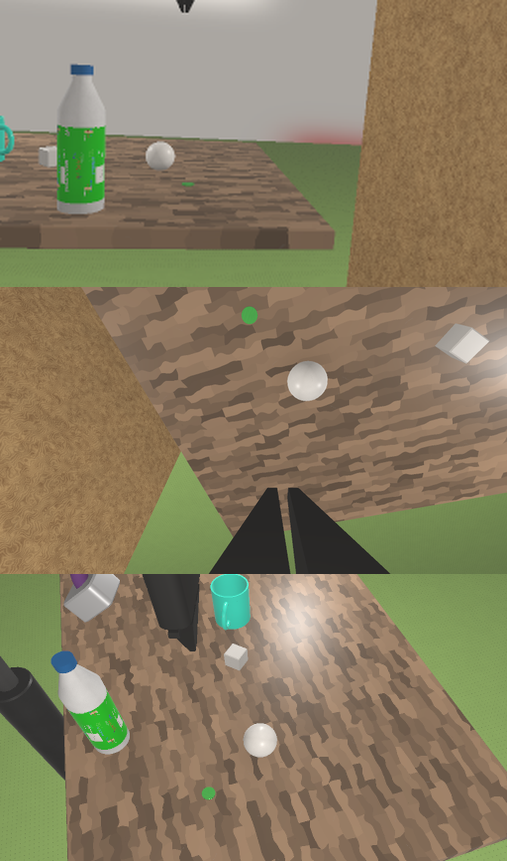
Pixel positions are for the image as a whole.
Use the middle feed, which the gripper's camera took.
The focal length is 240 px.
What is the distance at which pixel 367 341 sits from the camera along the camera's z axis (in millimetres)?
342

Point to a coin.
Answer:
(249, 315)

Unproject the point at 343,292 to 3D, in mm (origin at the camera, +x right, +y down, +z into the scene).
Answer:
(115, -177, 311)

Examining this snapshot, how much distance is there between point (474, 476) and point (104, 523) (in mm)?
831

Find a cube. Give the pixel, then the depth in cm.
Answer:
(462, 342), 30.7 cm

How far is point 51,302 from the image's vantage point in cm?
63.5

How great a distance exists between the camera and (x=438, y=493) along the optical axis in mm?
495

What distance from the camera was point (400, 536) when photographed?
1.637m

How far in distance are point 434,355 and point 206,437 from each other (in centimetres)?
37.6

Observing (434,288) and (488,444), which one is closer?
(434,288)

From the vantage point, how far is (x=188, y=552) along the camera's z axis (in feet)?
5.967

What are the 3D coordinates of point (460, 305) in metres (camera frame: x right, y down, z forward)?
(0.267, -0.161, 0.314)

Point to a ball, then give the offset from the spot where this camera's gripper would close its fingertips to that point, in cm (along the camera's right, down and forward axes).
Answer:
(307, 381), offset (6.1, -8.7, 23.1)

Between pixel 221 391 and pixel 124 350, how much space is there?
0.502 feet

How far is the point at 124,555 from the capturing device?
65.7 cm

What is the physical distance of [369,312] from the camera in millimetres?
322

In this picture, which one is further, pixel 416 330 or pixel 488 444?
pixel 488 444

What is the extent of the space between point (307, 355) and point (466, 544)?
208.9 centimetres

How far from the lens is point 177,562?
1903mm

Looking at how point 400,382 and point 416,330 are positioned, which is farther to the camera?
point 400,382
